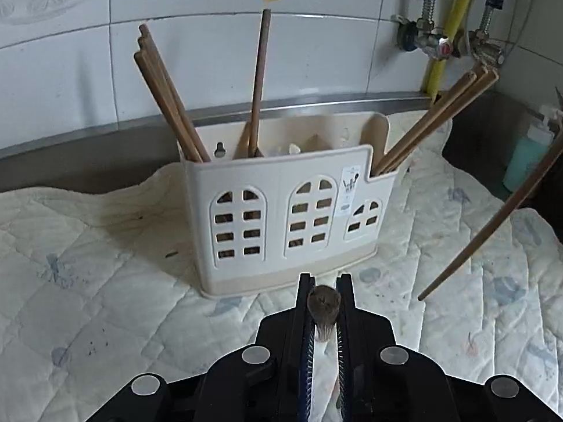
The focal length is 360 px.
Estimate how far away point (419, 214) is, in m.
0.456
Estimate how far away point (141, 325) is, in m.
0.265
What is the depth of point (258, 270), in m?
0.309
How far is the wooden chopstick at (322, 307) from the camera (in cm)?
11.7
